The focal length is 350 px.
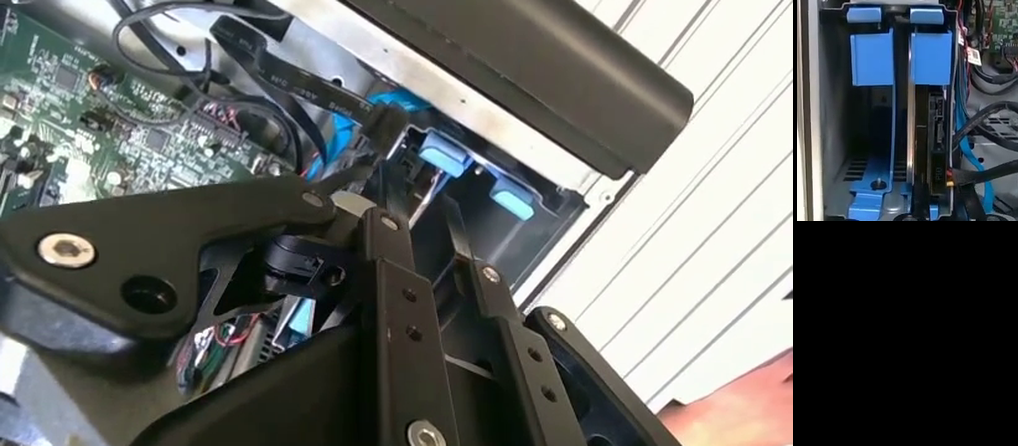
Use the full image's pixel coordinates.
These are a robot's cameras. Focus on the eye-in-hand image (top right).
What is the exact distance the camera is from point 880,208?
19.3 centimetres

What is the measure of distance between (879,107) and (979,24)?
0.419 feet

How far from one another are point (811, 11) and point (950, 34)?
0.225ft

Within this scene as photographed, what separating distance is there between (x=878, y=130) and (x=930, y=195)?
0.468ft

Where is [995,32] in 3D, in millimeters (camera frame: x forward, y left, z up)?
(304, -78, 69)

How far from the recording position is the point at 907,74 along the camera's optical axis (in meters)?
0.185

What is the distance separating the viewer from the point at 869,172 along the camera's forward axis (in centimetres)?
24.2

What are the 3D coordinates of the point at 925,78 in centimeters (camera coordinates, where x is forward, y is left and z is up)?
(17.7, -0.9, 1.6)

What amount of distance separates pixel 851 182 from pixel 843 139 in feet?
0.112

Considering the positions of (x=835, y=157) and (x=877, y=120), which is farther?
(x=877, y=120)

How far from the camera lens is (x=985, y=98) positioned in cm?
32.6

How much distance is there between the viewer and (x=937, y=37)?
173 millimetres

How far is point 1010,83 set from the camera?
1.058 feet

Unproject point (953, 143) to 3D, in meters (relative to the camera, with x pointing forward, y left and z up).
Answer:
(0.206, -0.027, -0.019)

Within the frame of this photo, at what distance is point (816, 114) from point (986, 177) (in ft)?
0.293

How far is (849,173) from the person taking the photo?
0.246 metres

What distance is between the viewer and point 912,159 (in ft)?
0.633

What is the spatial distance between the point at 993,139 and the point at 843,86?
0.349 feet

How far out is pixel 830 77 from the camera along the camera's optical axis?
19.2cm
